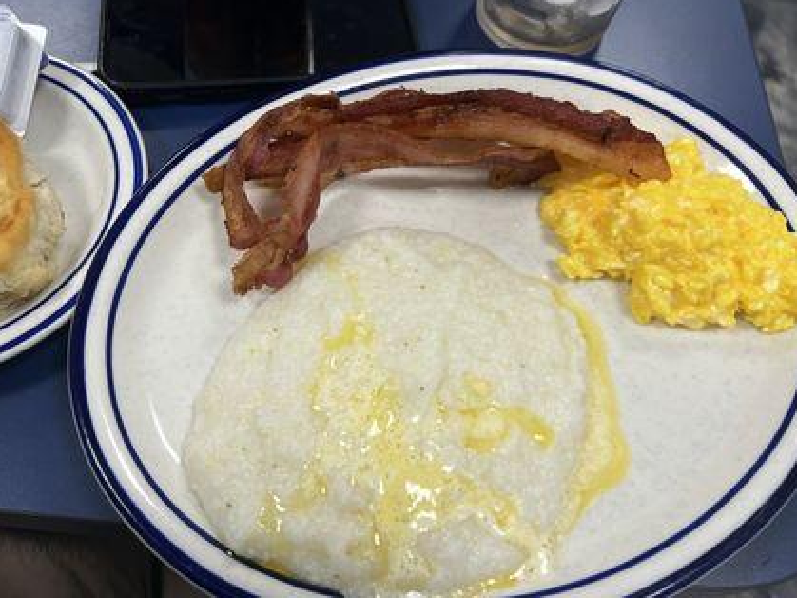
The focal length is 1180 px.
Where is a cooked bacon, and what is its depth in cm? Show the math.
Location: (406, 141)
Edge pixels: (208, 187), (649, 134)
Span in the image = sqrt((649 - 208)**2 + (187 - 134)**2) = 444 px
Actual span ~ 17.7 cm
Depth = focal length * actual span / span in the image = 1180 * 17.7 / 444 = 47.0 cm
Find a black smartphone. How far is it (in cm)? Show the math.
Location: (248, 31)
Edge pixels: (99, 42), (408, 16)
Span in the image = sqrt((408 - 99)**2 + (42 - 16)**2) = 310 px
Actual span ~ 14.5 cm
Depth = focal length * actual span / span in the image = 1180 * 14.5 / 310 = 55.2 cm
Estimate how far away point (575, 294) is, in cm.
45.7
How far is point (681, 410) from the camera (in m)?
0.425
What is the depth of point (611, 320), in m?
0.448
